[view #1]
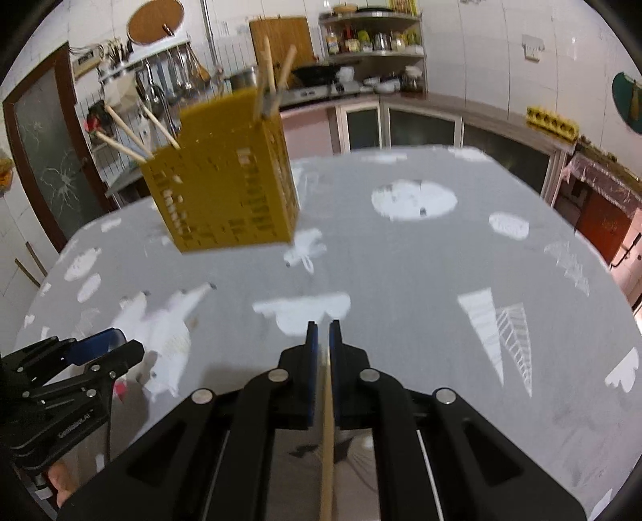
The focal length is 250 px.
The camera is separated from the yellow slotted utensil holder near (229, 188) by 8.8 in.
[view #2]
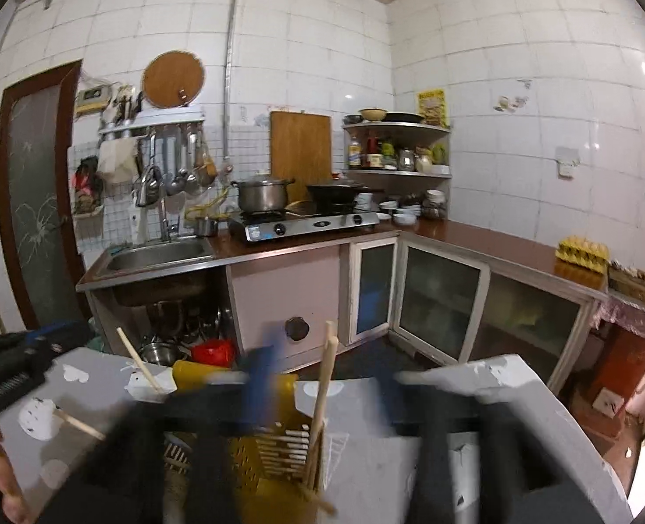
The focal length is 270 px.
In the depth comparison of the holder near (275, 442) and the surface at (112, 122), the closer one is the holder near (275, 442).
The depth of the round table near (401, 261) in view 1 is 8.6 in.
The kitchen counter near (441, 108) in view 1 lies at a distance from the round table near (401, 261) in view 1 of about 45.3 in.
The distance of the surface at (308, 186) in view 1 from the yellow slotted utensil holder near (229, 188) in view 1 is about 5.7 in.
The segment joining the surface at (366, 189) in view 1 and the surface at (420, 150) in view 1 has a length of 7.5 in.
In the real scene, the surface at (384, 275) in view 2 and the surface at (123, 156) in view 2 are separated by 59.0 in, point to point.
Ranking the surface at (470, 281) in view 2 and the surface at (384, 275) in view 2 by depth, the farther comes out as the surface at (384, 275) in view 2.
